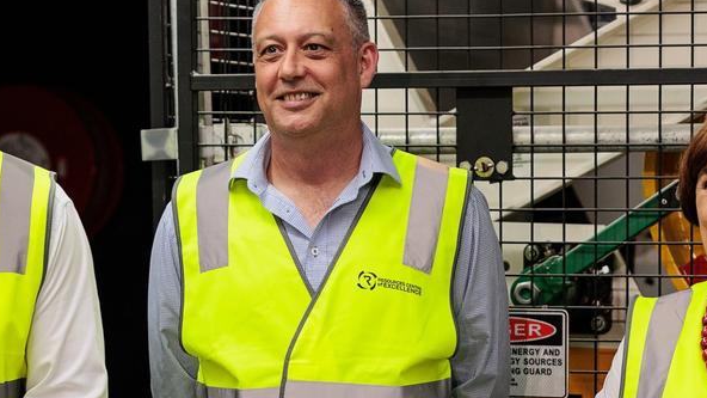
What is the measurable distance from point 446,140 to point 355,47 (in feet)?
2.13

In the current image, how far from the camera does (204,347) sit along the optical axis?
2.55 meters

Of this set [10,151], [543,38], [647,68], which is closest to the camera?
[647,68]

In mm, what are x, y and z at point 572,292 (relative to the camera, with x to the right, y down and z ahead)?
(454, 194, 3219)

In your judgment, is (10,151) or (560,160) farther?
(10,151)

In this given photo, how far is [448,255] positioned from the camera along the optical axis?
2.58m

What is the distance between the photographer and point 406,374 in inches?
98.3

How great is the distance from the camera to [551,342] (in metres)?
3.02

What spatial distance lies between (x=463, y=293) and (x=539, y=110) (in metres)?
0.70

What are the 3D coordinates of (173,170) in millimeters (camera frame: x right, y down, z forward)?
(-375, -60, 3194)

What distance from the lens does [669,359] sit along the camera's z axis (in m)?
2.53

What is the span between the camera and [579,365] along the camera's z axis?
130 inches

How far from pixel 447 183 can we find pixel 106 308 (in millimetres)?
3912

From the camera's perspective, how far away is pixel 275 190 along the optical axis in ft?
8.58

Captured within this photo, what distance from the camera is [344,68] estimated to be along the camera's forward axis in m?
2.55

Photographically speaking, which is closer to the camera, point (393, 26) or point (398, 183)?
point (398, 183)

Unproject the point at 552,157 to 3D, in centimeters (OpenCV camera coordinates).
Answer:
(42, -9, 328)

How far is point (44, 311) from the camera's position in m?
2.53

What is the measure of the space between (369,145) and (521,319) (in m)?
0.59

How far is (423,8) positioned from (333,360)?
3.99 ft

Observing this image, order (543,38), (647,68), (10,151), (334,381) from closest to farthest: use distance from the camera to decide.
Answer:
(334,381)
(647,68)
(543,38)
(10,151)

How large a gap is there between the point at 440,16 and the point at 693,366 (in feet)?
2.88
